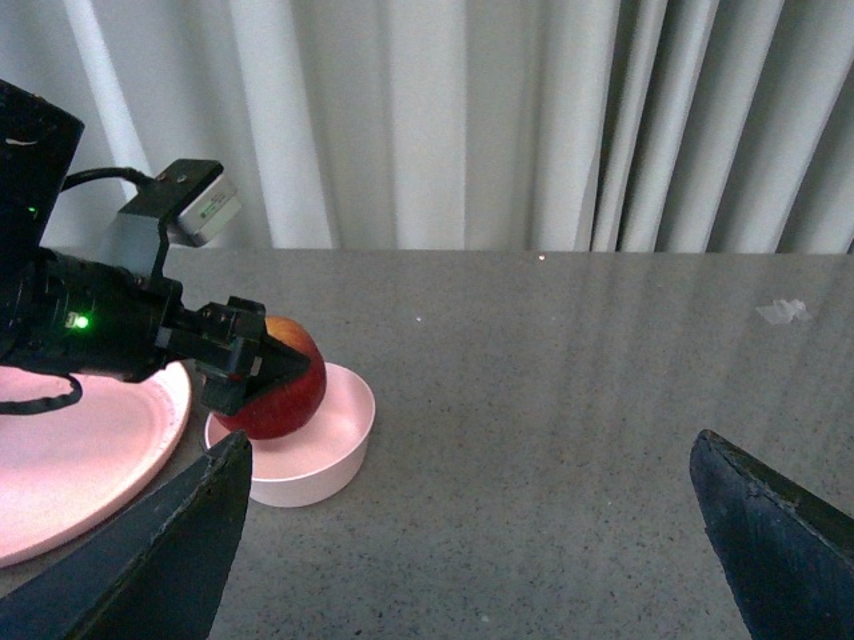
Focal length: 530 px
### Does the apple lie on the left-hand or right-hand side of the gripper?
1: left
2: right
1

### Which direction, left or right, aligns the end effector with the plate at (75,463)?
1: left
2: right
1

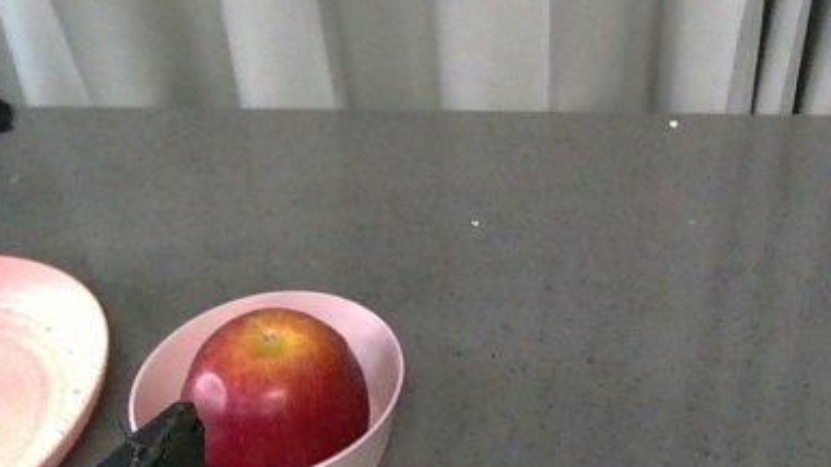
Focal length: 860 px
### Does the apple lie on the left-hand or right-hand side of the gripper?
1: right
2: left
2

